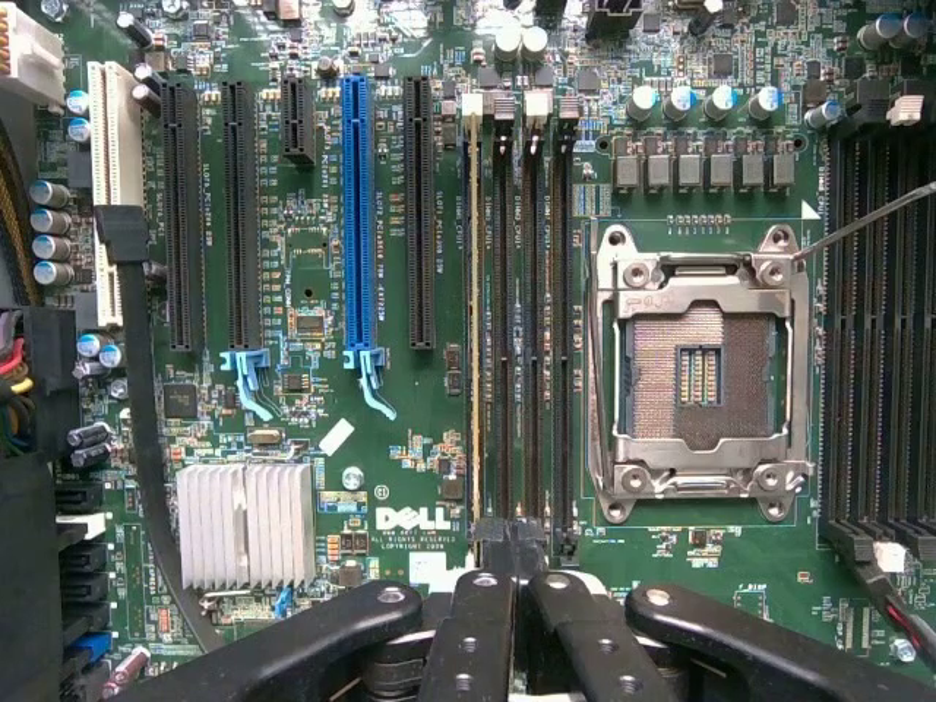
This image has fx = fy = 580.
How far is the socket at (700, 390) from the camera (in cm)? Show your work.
Physical size ≈ 8.4 cm
Opposite edges: (699, 254), (701, 498)
Size in pixels = √((701 − 699)² + (498 − 254)²) = 244 px
Distance from the camera = focal length × physical size ÷ size in pixels = 580 × 8.4 ÷ 244 = 20.0 cm
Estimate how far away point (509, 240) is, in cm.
19.5
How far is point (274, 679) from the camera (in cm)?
7.8
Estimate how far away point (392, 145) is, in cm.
19.8
